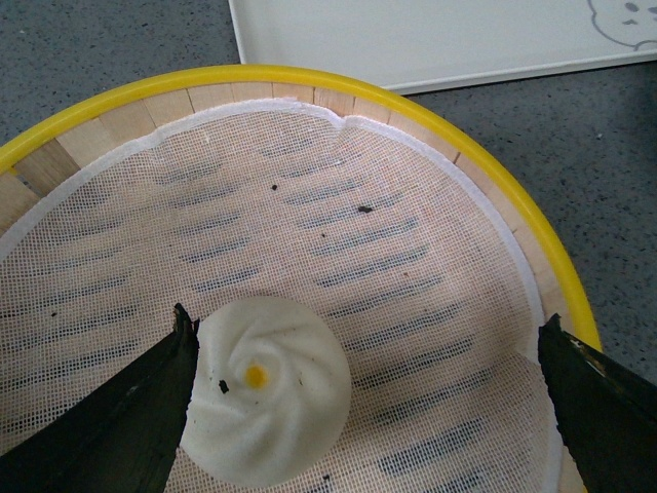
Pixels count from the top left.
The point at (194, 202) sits 17.4 cm from the camera.
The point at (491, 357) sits 15.1 cm from the camera.
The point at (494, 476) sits 13.0 cm from the camera.
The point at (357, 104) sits 16.7 cm from the camera.
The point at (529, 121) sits 24.4 cm from the camera.
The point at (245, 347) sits 11.8 cm from the camera.
